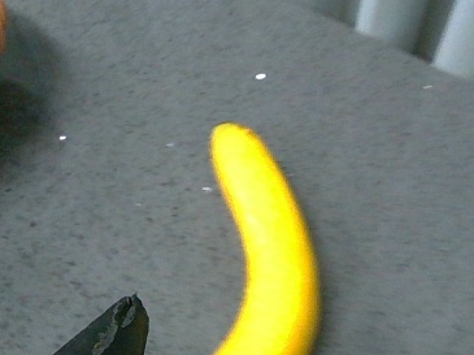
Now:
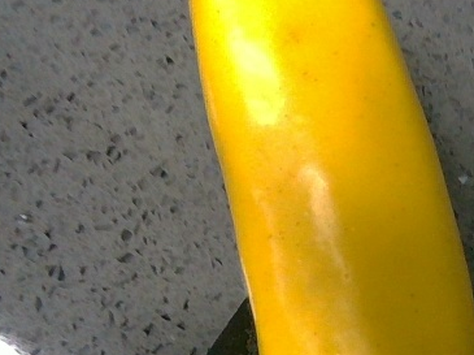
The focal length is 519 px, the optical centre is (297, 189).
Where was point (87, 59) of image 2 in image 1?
[167, 155]
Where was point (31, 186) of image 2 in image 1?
[145, 194]
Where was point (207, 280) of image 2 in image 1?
[209, 223]
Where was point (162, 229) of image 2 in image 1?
[193, 208]
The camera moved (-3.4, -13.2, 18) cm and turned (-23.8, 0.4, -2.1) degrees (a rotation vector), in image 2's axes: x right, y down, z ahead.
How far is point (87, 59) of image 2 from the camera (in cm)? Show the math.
Match in image 1: (167, 155)
Lens distortion: small
Corrected for the turn = (167, 155) rotated by (23.8, -0.4, 2.1) degrees = (152, -88)
Disparity in y = -88 - 59 = -147 px
Pixels from centre = -88 - 189 = -277 px
Depth = (focal length · move down - pixels from centre · move ahead) / disparity = (519 · (-13.2) - (-277) · 18) / (-147) = (-6850.8 - (-4986)) / (-147) = -1864.8 / (-147) = 12.7 cm
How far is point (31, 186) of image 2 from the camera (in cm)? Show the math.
Match in image 1: (145, 194)
Lens distortion: small
Corrected for the turn = (145, 194) rotated by (23.8, -0.4, 2.1) degrees = (131, -41)
Disparity in y = -41 - 186 = -227 px
Pixels from centre = -41 - 189 = -230 px
Depth = (focal length · move down - pixels from centre · move ahead) / disparity = (519 · (-13.2) - (-230) · 18) / (-227) = (-6850.8 - (-4140)) / (-227) = -2710.8 / (-227) = 11.9 cm
